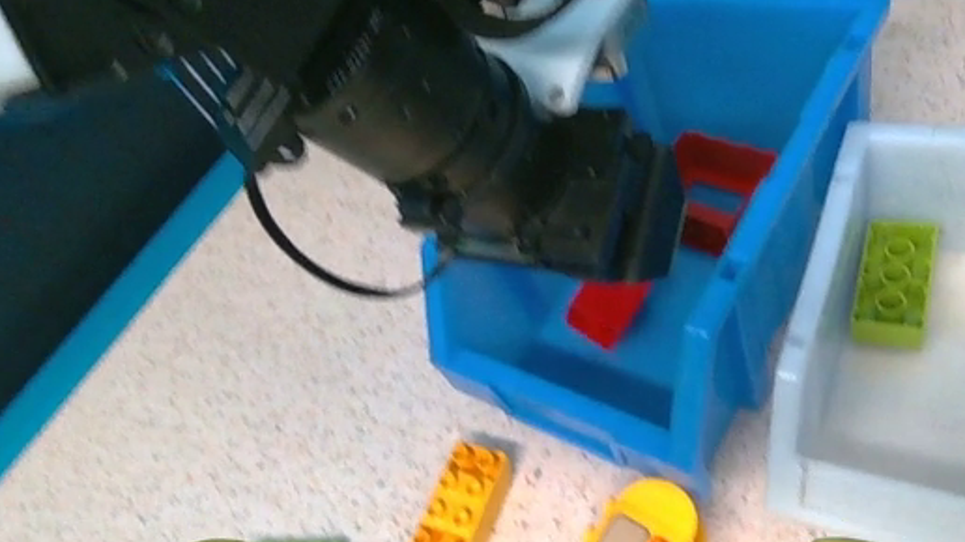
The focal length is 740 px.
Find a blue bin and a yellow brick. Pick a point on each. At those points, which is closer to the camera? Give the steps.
Blue bin: at (756, 68), depth ≈ 40.3 cm
Yellow brick: at (451, 535), depth ≈ 36.5 cm
Comparison: 36.5 < 40.3
Answer: yellow brick
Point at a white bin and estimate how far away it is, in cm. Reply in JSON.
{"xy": [964, 447], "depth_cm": 32.2}
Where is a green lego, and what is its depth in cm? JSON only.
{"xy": [892, 298], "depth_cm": 35.1}
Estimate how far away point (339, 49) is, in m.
0.182
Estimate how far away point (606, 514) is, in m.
0.330
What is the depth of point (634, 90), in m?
0.454
